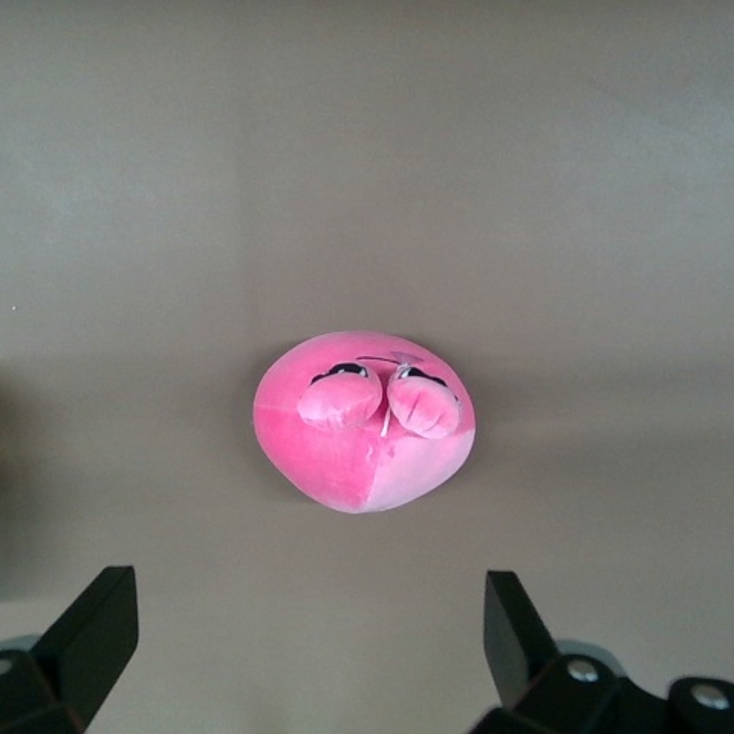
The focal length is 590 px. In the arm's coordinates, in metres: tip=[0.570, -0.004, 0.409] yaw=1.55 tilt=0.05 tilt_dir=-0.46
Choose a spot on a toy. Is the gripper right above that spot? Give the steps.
Toy: pixel (364, 421)
Going straight down, the gripper lands at: (343, 408)
Error right in the picture ≈ 0.012 m
Error up in the picture ≈ -0.019 m
Picture right, in the arm's axes = (cos(yaw), sin(yaw)) = (cos(1.55), sin(1.55)) = (0.021, 1.000)
Picture up, in the arm's axes = (-sin(yaw), cos(yaw)) = (-1.000, 0.021)
Move = error right × picture right + error up × picture up = 0.012 × (0.021, 1.000) + (-0.019) × (-1.000, 0.021) = (0.019, 0.012) m
New position = tip + move = (0.570, -0.004) + (0.019, 0.012) = (0.589, 0.008) m
Distance to move = √(0.019² + 0.012²) = 0.022 m
Lined up (within 0.02 m)? 0.022 ≥ 0.02, so no
